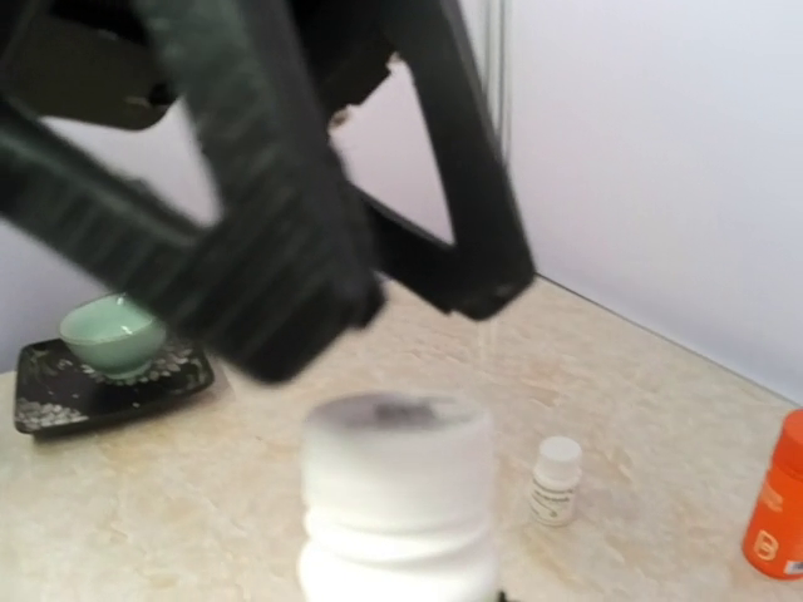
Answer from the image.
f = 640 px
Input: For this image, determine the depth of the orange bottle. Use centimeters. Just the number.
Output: 36
